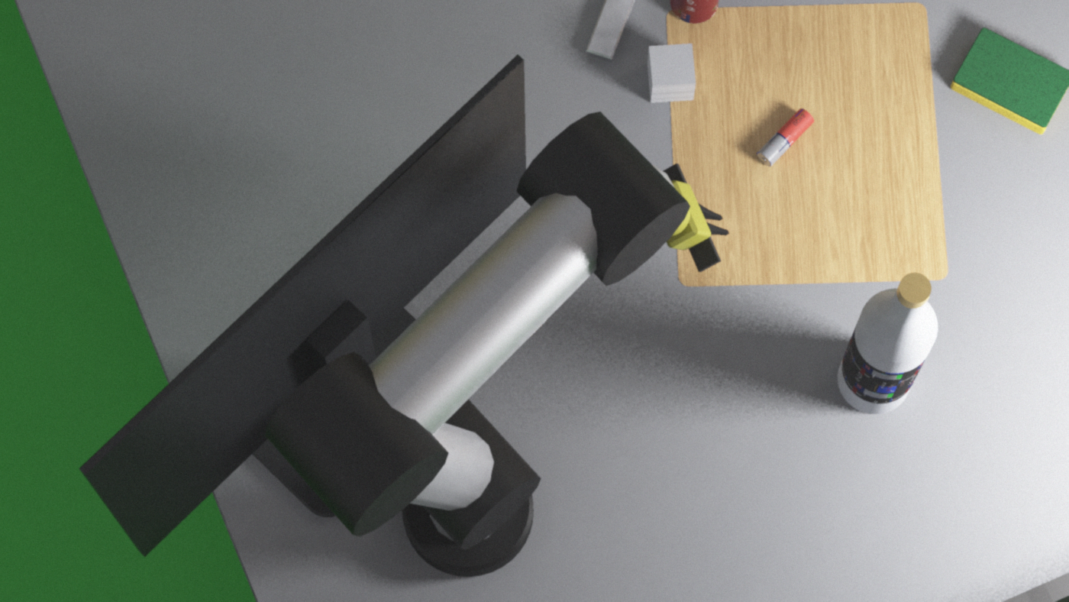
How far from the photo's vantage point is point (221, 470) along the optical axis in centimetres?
238.6

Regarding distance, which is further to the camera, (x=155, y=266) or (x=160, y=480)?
(x=155, y=266)

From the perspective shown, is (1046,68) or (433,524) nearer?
(433,524)

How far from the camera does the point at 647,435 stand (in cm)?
255.1

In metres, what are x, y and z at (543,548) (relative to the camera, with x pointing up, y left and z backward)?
(-0.253, -0.009, -2.514)

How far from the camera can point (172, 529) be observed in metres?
2.399

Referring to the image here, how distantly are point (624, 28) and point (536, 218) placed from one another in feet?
2.202

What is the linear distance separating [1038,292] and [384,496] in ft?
3.046

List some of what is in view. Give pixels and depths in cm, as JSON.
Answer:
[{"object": "battery", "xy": [785, 137], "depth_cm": 263.1}, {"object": "block", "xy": [671, 72], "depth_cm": 262.7}]

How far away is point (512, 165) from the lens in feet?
7.912

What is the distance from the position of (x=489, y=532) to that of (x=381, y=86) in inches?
21.97

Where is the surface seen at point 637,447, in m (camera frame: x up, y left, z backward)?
(-0.151, -0.106, -2.547)

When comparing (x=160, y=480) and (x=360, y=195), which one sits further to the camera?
(x=360, y=195)

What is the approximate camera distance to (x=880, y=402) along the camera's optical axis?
251.6cm

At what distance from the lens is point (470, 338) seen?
201.2 cm

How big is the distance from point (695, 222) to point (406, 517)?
18.61 inches

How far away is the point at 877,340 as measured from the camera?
2370 millimetres

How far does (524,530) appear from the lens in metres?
2.485
